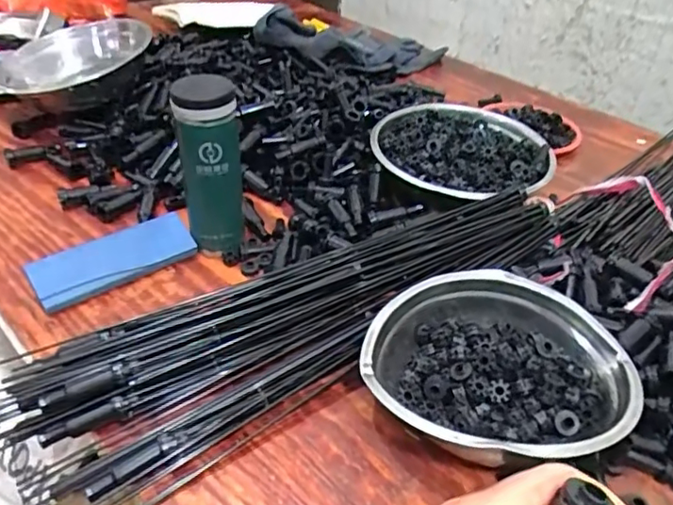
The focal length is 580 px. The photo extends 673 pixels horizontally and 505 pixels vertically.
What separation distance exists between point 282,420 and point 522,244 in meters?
0.31

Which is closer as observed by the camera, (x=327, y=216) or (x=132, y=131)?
(x=327, y=216)

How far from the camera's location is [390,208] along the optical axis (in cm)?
66.8

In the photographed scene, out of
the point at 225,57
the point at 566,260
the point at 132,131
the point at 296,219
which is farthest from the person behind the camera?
the point at 225,57

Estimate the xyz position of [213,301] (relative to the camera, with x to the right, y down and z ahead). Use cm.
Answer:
(-11.4, 4.5, 54.2)

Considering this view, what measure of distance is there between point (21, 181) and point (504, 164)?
621 mm

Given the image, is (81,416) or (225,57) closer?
(81,416)

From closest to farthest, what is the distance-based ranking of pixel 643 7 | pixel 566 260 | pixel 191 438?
pixel 191 438 < pixel 566 260 < pixel 643 7

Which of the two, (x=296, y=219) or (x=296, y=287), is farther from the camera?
(x=296, y=219)

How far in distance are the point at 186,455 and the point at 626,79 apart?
5.643 ft

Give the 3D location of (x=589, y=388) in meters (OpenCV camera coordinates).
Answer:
(0.209, 0.113, 0.483)

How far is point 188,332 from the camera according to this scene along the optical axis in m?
0.51

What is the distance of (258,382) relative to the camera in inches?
19.40

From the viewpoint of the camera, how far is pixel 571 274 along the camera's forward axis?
59.8cm

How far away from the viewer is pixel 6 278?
610 millimetres

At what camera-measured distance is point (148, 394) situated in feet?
1.58

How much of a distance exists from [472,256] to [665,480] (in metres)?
0.26

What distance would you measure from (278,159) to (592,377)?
0.43 metres

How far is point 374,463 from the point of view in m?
0.46

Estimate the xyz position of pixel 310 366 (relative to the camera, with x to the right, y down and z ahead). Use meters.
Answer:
(-0.023, 0.099, 0.509)

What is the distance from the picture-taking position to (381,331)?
496 mm

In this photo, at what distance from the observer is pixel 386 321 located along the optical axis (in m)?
0.51

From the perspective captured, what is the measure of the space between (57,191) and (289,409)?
447 millimetres
